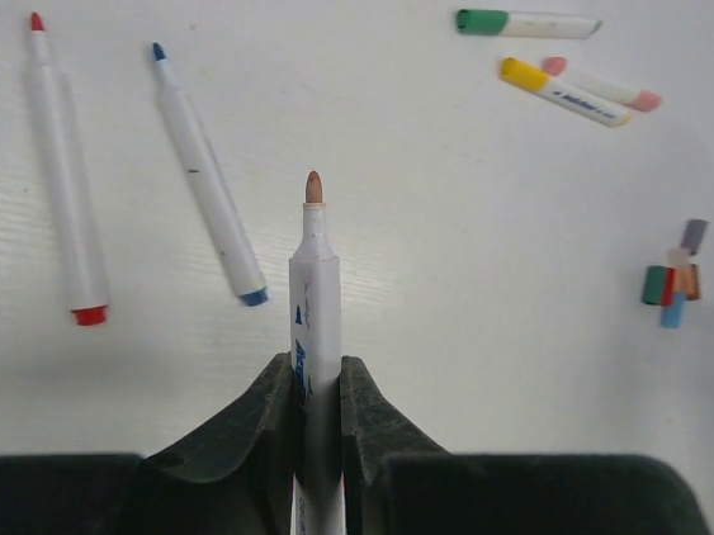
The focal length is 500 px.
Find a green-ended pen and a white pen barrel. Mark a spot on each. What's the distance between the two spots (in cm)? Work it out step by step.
Green-ended pen: pixel (478, 22), depth ≈ 27.7 cm
White pen barrel: pixel (55, 126), depth ≈ 18.2 cm
Gap across the image ≈ 20.7 cm
Depth gap = 27.7 - 18.2 = 9.5 cm
Total distance = √(gap across the image² + depth gap²) = √(20.7² + 9.5²) = 22.8 cm
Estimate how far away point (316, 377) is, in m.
0.120
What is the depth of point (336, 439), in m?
0.125
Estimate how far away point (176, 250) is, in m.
0.209
